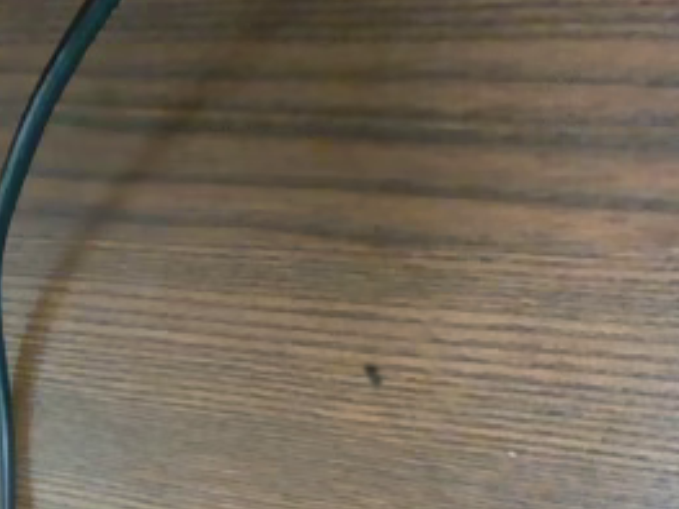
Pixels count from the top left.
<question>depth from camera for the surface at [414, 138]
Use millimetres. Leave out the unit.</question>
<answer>158</answer>
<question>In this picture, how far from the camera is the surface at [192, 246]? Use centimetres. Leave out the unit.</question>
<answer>17.0</answer>
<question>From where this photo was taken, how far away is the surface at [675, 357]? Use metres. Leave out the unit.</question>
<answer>0.155</answer>
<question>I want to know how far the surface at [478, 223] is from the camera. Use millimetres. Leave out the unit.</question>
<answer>158</answer>
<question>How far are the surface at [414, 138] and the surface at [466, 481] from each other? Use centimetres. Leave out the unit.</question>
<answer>6.5</answer>
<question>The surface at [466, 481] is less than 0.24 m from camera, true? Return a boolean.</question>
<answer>true</answer>
